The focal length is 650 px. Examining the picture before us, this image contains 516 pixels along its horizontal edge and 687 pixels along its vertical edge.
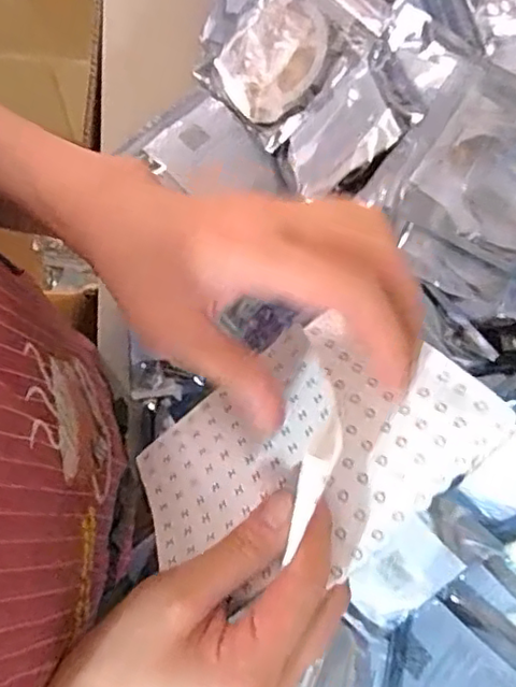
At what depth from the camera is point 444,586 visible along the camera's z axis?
46.2cm

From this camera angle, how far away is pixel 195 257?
266mm

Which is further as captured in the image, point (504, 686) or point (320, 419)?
point (504, 686)

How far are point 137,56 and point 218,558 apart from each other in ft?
1.730

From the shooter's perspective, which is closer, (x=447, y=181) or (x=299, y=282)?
(x=299, y=282)

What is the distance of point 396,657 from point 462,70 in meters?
0.432

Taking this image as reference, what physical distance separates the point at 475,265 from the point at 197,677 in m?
0.311

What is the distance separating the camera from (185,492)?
34.3cm

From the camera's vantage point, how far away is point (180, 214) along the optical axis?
28.1cm

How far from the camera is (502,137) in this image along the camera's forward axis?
0.442 meters

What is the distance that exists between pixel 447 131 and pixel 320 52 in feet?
0.548

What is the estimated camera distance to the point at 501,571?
1.472 feet

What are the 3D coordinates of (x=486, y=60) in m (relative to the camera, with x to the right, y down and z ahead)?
(0.166, -0.207, 0.489)

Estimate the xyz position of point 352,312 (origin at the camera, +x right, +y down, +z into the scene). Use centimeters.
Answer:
(3.6, -1.2, 25.6)

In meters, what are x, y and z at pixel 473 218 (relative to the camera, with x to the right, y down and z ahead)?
(0.140, -0.081, 0.434)

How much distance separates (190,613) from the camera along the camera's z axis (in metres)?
0.264

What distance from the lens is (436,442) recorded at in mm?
293

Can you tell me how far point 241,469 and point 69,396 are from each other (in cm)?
9.9

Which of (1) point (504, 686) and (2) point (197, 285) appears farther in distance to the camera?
(1) point (504, 686)

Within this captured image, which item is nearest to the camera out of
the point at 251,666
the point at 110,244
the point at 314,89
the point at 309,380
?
the point at 251,666

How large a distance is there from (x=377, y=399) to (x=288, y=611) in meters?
0.107

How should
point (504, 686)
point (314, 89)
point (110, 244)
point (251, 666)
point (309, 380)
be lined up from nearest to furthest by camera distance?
point (251, 666) → point (110, 244) → point (309, 380) → point (504, 686) → point (314, 89)

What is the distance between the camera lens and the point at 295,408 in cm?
32.0
